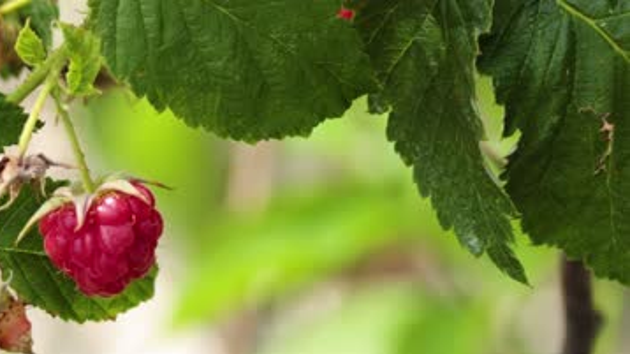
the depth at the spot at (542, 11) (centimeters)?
about 35 cm

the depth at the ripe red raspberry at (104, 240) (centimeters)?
about 35 cm

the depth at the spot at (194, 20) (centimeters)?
about 34 cm

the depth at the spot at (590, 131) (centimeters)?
about 35 cm

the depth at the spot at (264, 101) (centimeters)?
about 34 cm

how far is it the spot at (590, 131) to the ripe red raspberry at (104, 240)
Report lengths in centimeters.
about 8 cm

